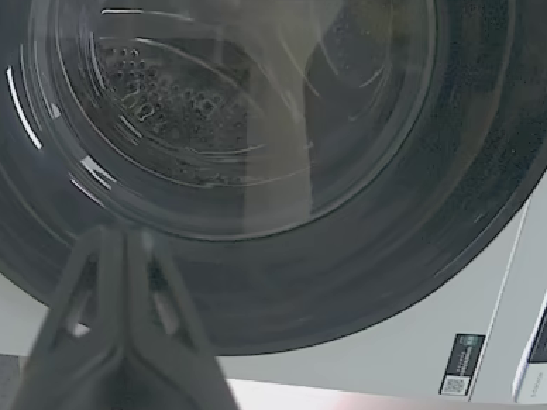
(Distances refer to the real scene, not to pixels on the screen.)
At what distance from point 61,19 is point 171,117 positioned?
0.117 metres

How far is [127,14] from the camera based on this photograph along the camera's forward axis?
0.521 m

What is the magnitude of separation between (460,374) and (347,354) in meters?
0.096

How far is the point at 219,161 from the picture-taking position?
1.864ft

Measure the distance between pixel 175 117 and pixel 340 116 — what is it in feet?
0.421

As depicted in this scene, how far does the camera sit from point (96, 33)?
1.714 feet

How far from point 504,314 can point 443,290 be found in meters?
0.055

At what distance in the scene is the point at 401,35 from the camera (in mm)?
522

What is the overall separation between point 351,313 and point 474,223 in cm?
11.6

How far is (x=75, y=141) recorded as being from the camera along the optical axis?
21.58 inches

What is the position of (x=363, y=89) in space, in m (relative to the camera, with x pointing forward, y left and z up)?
(0.541, -0.066, 0.087)

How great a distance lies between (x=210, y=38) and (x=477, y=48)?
7.42 inches

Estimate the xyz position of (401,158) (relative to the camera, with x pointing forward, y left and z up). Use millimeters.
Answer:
(548, -94, 35)

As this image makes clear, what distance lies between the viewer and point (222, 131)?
56.0 centimetres

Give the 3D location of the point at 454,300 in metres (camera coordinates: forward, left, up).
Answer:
(0.605, -0.145, -0.078)

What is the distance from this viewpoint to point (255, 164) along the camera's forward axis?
1.860 feet

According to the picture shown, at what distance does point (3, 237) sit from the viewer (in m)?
0.531

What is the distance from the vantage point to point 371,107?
544mm
